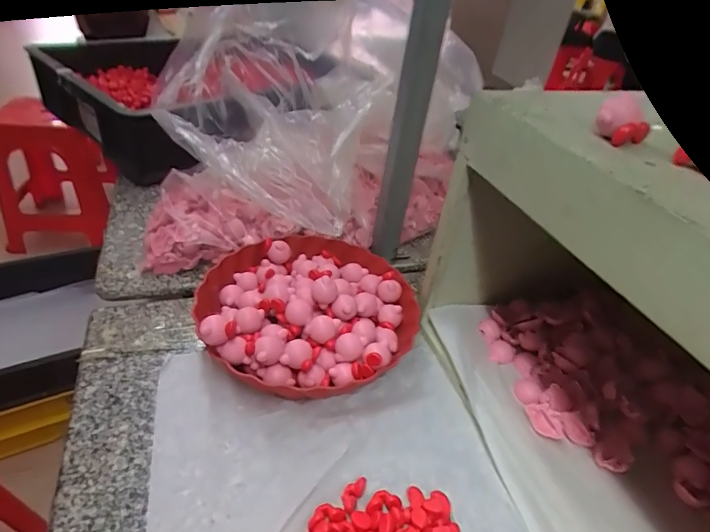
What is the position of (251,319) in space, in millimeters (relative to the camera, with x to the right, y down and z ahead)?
(-111, 58, 475)

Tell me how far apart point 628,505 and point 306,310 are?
0.35 metres

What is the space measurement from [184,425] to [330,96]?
1.927 feet

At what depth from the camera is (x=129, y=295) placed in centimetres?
54.5

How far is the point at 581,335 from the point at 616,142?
257 mm

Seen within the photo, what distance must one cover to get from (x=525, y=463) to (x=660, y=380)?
0.20m

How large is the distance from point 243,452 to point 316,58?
0.58 metres

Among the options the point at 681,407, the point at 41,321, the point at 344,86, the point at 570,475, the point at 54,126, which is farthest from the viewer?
the point at 54,126

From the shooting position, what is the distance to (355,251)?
1.941ft

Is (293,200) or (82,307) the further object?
(82,307)

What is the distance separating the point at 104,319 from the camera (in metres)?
0.51

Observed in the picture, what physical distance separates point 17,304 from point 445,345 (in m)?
1.34

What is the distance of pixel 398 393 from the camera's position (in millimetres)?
472

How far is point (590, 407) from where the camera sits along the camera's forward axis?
44.5 cm

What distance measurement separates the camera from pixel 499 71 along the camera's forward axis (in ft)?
2.68

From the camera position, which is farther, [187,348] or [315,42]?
[315,42]

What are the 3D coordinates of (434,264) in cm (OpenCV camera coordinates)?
(8.8, -0.2, 49.0)

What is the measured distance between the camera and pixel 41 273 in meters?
1.30

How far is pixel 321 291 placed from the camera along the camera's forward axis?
487 mm

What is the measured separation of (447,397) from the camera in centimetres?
46.2

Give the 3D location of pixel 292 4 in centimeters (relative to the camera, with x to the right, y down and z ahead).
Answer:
(-9.5, -39.9, 67.4)

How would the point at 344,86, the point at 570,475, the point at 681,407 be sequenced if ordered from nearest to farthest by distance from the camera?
the point at 570,475
the point at 681,407
the point at 344,86

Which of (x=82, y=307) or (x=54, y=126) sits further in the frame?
(x=54, y=126)
